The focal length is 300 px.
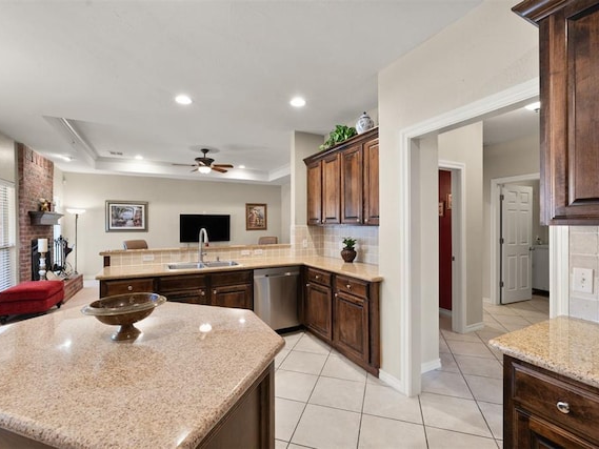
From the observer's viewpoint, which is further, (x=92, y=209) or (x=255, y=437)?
(x=92, y=209)

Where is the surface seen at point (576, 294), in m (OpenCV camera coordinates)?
(1.28, 0.33, 1.41)

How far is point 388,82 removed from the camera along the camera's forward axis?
2.49m

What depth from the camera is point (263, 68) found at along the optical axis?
2.53m

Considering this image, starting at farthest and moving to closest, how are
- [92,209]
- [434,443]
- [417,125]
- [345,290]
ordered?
1. [92,209]
2. [345,290]
3. [417,125]
4. [434,443]

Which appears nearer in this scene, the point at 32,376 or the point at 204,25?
the point at 32,376

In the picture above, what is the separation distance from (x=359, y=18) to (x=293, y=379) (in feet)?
9.10

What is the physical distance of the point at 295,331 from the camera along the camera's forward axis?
12.0ft

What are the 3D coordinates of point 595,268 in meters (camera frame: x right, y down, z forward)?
(1.31, 0.20, 1.35)

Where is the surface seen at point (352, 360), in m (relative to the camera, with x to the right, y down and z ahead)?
(0.49, 1.28, 2.82)

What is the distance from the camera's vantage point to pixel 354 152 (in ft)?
10.3

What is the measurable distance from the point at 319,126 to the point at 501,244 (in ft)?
11.4

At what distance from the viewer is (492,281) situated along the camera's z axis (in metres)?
4.80

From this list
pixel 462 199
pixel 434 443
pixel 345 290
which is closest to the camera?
pixel 434 443

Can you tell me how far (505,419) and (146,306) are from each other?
1504 millimetres

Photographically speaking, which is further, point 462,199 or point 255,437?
point 462,199

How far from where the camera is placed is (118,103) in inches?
127

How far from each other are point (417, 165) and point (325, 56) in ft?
3.66

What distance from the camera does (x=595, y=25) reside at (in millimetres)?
1063

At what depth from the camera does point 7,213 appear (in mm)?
4490

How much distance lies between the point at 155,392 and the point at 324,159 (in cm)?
316

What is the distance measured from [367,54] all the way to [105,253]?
326 cm

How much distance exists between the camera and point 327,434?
1.90 meters
